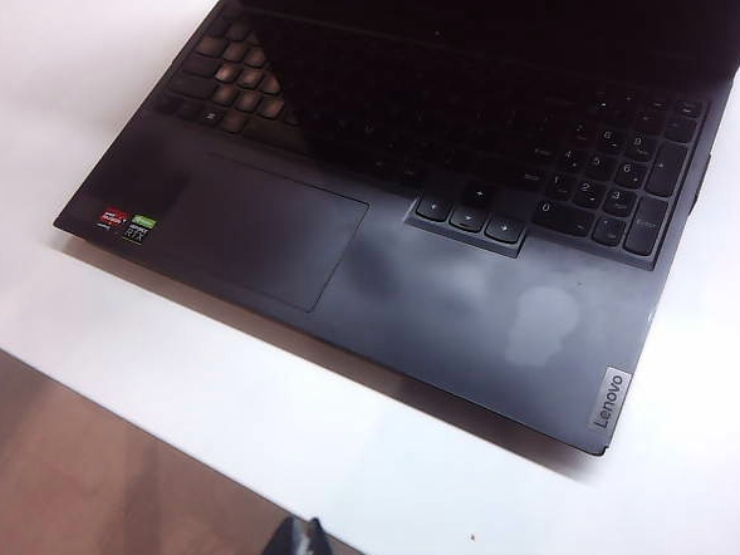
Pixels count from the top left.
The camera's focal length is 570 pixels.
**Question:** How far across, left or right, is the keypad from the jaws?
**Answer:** About 5.8 inches right, I think.

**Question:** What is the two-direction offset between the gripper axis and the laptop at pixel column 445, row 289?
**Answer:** The gripper should go 2.1 inches right and 2.8 inches down.

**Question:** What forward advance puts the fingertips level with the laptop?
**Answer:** About 7.7 inches, forward only.

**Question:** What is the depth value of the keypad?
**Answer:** Its depth is about 12.4 inches.

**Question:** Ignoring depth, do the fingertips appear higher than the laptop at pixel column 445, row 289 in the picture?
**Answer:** No.

